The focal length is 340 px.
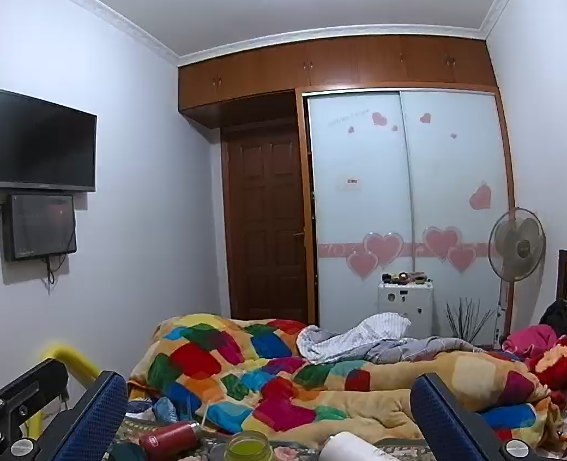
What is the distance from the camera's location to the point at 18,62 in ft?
3.650

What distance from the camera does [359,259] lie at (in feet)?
7.889

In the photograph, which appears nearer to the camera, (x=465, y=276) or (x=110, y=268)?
(x=110, y=268)

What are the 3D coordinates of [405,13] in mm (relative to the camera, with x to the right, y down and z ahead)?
(919, -1658, 2032)

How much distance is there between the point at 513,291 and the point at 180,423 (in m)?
2.437

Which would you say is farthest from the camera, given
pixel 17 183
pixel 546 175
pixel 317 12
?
pixel 317 12

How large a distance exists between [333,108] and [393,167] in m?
0.628

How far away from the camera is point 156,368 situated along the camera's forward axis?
1.027 m

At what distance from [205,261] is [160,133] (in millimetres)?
1267

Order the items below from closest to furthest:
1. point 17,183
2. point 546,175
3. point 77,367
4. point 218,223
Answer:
point 17,183 < point 77,367 < point 546,175 < point 218,223

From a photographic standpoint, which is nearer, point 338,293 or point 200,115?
point 338,293

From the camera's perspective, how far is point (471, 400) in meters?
0.703

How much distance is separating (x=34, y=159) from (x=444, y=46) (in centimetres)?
281.2

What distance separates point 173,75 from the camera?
8.580 feet

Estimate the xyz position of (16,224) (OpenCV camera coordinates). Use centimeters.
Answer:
(-112.6, -7.5, 110.5)

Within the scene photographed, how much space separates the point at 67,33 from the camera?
1.400 metres

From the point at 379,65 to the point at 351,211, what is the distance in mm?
1179

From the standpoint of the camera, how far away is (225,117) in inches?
118.27

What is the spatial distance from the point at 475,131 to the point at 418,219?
32.93 inches

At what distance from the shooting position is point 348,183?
2.425 m

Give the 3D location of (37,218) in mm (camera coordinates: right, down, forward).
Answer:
(-1094, -98, 1227)

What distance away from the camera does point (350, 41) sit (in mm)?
2350

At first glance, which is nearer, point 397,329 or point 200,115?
point 397,329
